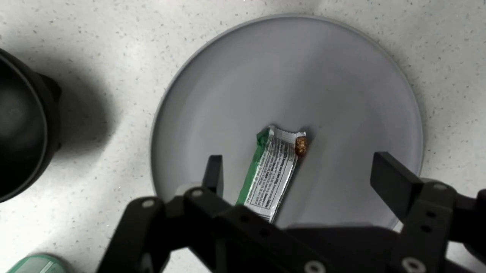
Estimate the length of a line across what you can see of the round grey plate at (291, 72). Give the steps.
Actual size ≈ 25.7 cm
Edges: (154, 120), (420, 120)
Size in pixels = 420 - 154 = 266 px
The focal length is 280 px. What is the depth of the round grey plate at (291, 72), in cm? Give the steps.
Distance = focal length * actual size / size in pixels = 280 * 25.7 / 266 = 27.1 cm
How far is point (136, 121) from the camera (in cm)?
26.1
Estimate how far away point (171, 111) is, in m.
0.252
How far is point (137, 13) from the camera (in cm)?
24.3
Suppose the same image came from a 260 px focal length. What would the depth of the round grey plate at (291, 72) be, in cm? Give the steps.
Distance = focal length * actual size / size in pixels = 260 * 25.7 / 266 = 25.1 cm
